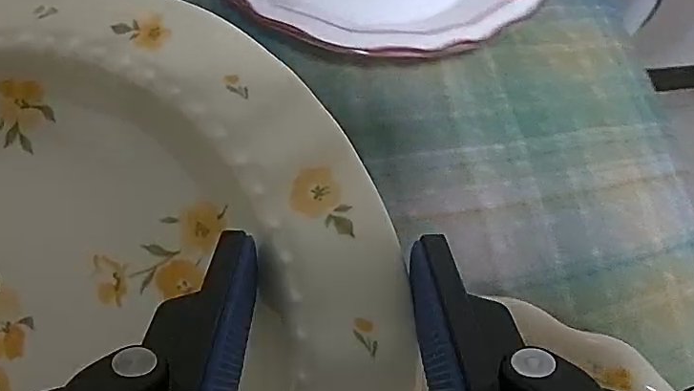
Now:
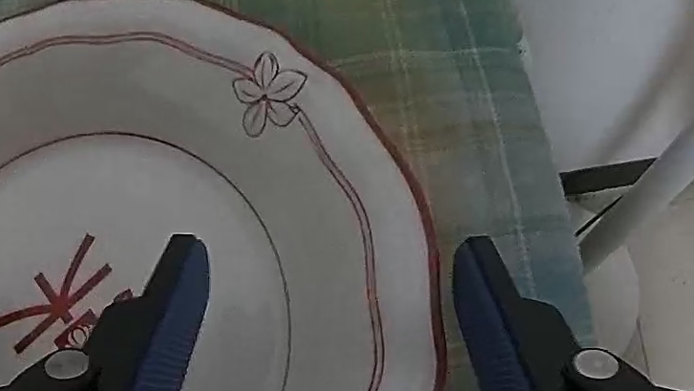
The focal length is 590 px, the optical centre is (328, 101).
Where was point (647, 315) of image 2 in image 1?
hidden
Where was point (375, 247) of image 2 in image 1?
out of view
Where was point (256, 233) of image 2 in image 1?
out of view
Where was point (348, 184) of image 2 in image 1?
out of view
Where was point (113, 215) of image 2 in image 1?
out of view
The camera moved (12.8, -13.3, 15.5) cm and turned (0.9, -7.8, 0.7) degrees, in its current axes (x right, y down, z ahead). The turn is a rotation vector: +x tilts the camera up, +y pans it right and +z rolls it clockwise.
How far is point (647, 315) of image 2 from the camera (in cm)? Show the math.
Match in image 1: hidden, so can't triangulate
Estimated depth ≈ 79.5 cm
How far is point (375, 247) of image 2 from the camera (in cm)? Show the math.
Match in image 1: out of view, so can't triangulate
Estimated depth ≈ 11.9 cm
